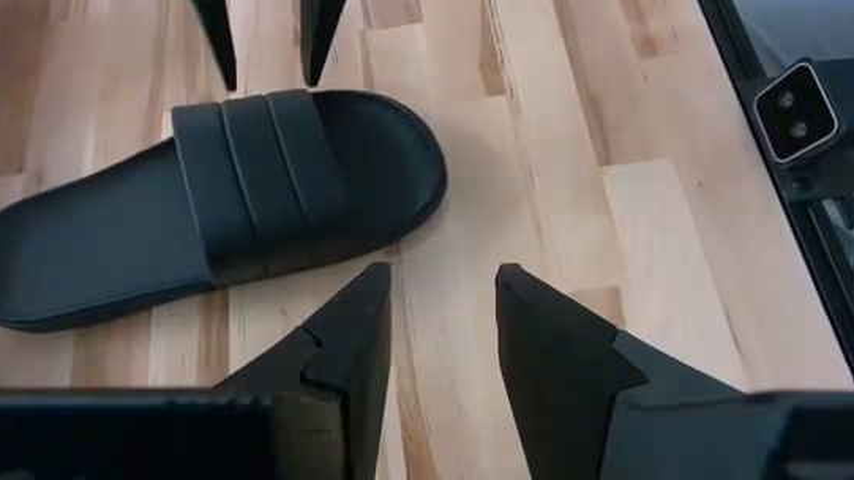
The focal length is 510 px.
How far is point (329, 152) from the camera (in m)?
0.259
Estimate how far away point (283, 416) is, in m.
0.035
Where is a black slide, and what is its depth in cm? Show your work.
Position in the image: (294, 179)
Edge pixels: (178, 107), (223, 287)
Size in the image = √((223 − 178)² + (287 − 107)²) = 186 px
Physical size ≈ 9.4 cm
Distance = focal length × physical size / size in the image = 510 × 9.4 / 186 = 25.8 cm
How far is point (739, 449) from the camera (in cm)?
4.1
